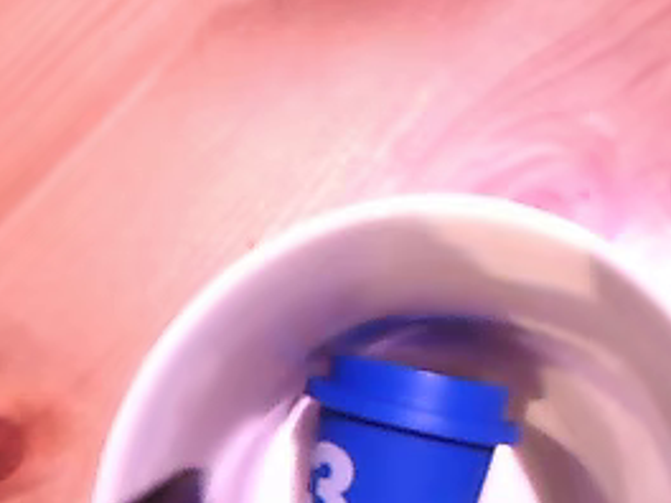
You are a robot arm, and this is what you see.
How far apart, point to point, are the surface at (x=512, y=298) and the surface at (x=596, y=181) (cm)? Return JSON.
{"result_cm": 6.1}
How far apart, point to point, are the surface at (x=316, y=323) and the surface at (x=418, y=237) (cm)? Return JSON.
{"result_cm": 3.2}
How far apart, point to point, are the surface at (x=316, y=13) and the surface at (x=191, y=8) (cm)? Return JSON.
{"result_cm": 2.5}
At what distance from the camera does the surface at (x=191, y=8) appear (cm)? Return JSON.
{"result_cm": 23.7}
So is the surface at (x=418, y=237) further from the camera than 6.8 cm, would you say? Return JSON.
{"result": true}
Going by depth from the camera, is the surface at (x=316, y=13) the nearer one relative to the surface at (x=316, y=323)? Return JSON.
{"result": false}
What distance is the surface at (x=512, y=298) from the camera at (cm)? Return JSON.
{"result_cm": 17.7}
